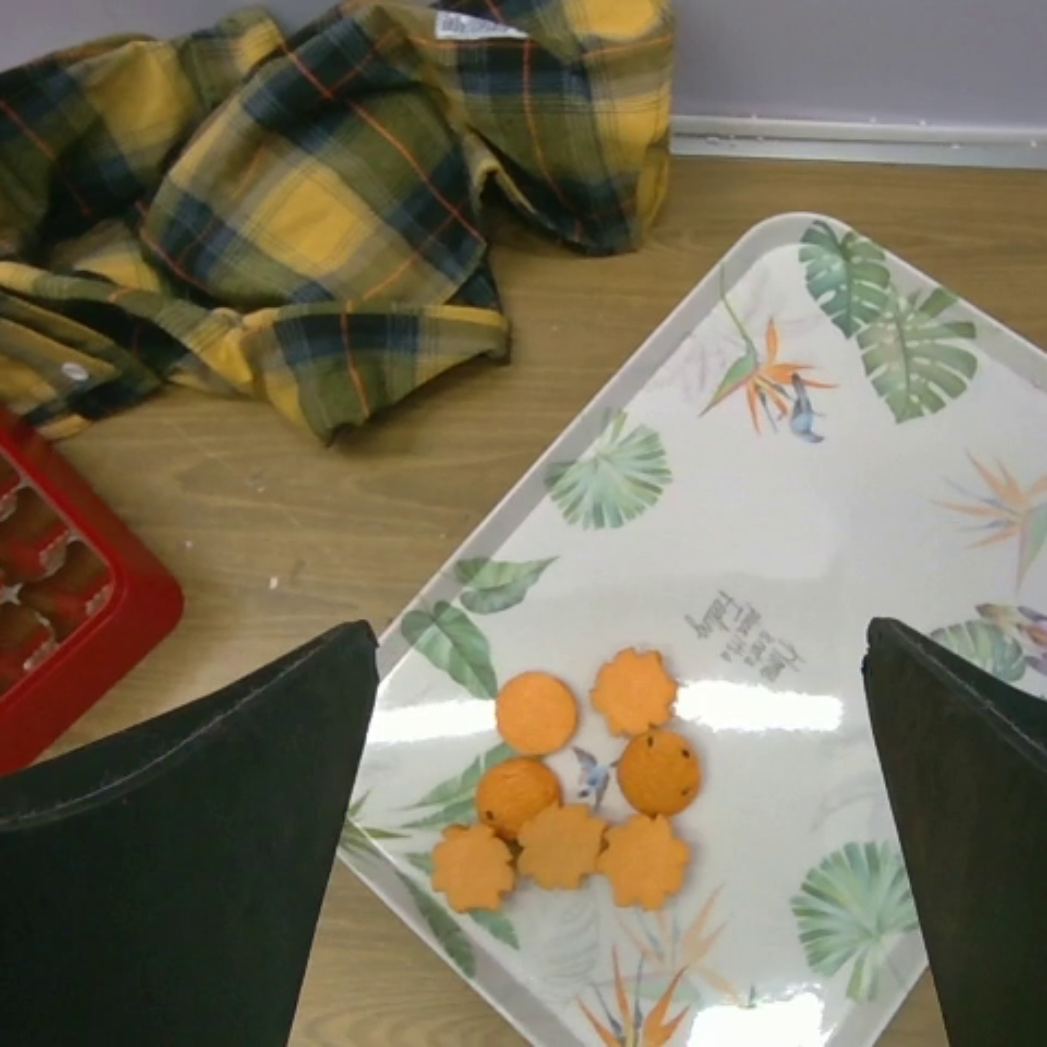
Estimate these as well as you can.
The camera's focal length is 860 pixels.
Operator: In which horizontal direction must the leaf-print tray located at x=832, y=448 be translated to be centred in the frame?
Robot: left
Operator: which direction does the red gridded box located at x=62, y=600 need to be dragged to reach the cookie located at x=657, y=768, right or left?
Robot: right
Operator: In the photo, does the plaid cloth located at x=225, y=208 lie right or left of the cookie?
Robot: left
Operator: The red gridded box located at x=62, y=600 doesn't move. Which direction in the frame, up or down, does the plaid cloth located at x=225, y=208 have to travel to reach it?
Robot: down
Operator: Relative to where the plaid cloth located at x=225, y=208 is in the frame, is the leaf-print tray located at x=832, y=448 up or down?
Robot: down
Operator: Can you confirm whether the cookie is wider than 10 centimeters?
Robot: no
